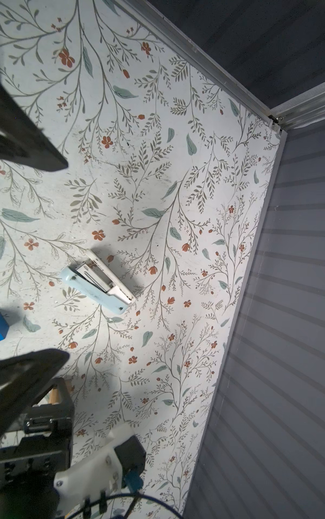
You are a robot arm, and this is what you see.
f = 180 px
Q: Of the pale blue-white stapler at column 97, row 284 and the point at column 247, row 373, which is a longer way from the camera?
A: point at column 247, row 373
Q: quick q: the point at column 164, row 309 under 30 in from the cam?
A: Yes.
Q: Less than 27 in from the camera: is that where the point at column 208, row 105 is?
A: Yes.
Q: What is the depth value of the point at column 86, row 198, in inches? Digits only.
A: 10.0
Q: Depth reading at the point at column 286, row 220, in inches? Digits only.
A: 16.8
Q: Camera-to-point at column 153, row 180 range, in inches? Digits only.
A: 11.5
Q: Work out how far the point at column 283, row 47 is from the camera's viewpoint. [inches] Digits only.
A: 12.0
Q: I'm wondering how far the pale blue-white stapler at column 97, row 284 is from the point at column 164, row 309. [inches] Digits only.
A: 5.7
